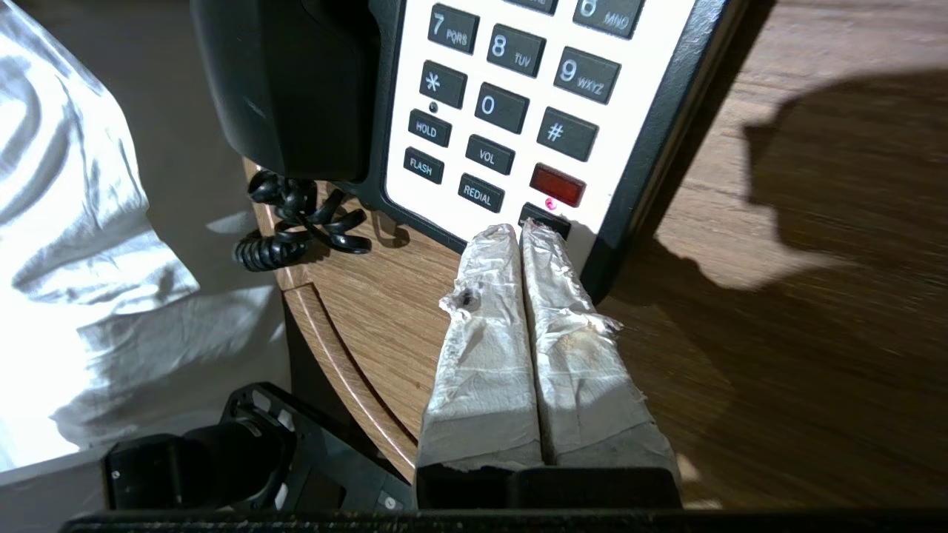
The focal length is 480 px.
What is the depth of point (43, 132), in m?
0.393
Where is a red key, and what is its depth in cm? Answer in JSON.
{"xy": [558, 186], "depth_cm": 12.4}
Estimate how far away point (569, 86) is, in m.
0.111
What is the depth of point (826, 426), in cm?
13.9
